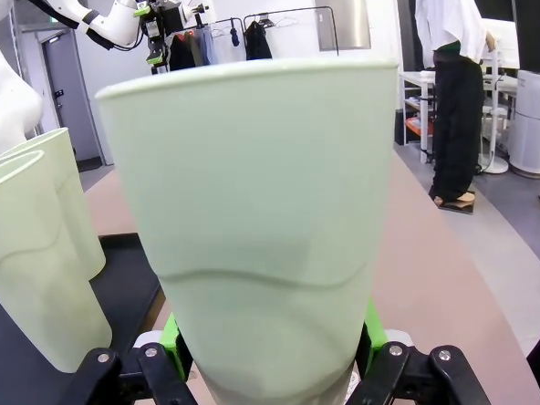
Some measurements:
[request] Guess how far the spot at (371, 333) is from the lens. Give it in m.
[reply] 0.104 meters.
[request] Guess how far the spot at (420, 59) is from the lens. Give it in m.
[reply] 3.407 meters.
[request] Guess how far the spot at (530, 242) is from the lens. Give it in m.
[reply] 1.432 meters.
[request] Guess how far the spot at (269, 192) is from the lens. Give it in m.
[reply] 0.064 meters.
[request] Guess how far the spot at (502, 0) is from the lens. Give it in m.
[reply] 2.770 meters.
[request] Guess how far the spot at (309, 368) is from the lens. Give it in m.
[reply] 0.093 meters.
